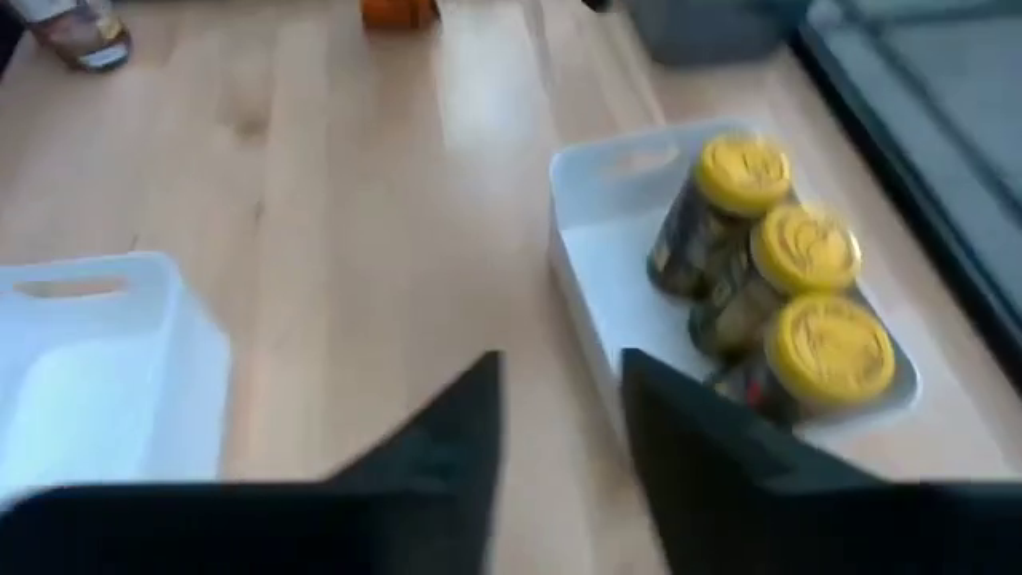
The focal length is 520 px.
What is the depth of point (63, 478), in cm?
28.8
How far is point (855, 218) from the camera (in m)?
0.390
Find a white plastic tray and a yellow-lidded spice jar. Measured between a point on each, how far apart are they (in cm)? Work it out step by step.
White plastic tray: at (618, 176), depth ≈ 33.9 cm
Yellow-lidded spice jar: at (736, 186), depth ≈ 25.5 cm
Offset in the image plane ≈ 4.7 cm
Depth offset = 33.9 - 25.5 = 8.4 cm
Total distance = sqrt(offset in the image plane^2 + depth offset^2) = sqrt(4.7^2 + 8.4^2) = 9.6 cm
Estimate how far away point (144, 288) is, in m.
0.284
